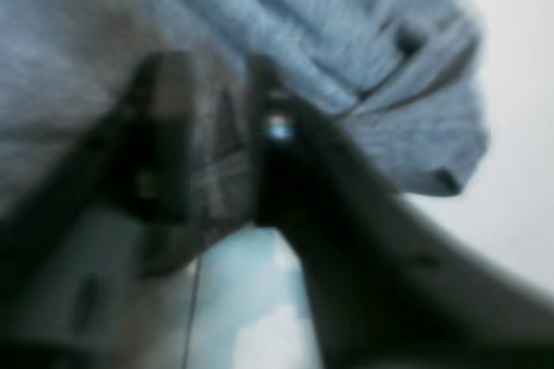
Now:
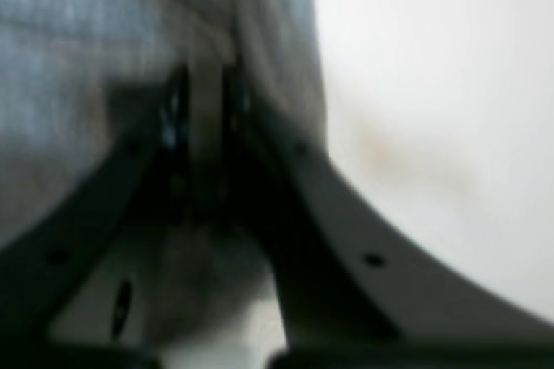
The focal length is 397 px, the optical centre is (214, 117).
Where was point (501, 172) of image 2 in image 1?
out of view
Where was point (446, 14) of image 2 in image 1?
out of view
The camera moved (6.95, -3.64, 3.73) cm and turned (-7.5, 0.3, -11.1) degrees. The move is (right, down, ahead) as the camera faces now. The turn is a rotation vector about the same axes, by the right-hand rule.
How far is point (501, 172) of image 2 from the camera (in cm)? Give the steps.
Same point in image 1: out of view, so can't triangulate
Depth ≈ 14.9 cm
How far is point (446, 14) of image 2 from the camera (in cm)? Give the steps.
Same point in image 1: out of view, so can't triangulate
Depth ≈ 12.9 cm
